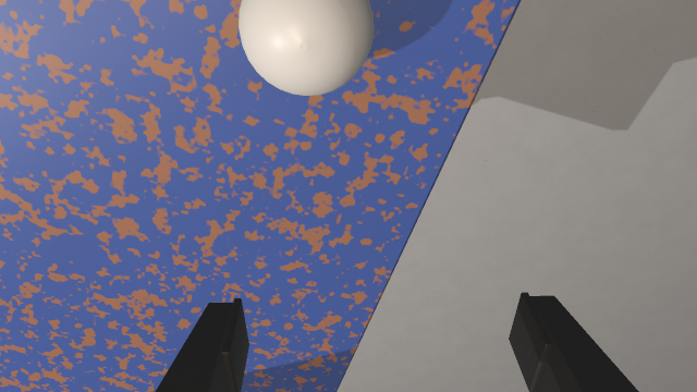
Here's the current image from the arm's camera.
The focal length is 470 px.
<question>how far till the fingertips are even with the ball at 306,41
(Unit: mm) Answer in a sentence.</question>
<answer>Along the gripper's pointing direction, the ball at 306,41 lies ahead of the fingertips by 100 mm.</answer>
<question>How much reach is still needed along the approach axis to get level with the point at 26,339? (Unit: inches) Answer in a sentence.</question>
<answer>Depth-wise, along the approach, the point at 26,339 lies in front of the fingers by 6.3 in.</answer>
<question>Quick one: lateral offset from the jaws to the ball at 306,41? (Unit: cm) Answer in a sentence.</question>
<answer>Seen from the wrist camera, the ball at 306,41 is offset from the fingertips by 2.1 cm left.</answer>
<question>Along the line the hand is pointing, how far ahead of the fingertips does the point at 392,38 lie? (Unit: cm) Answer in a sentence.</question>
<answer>For the fingertips to be even with the point at 392,38, the arm must advance 15.7 cm.</answer>
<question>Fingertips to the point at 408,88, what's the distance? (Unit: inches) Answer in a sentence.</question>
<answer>The distance from the fingertips to the point at 408,88 is 6.3 in.</answer>
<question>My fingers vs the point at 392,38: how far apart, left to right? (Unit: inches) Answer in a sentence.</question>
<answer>The off-center distance of the point at 392,38 from the gripper centerline is 0.7 in right.</answer>
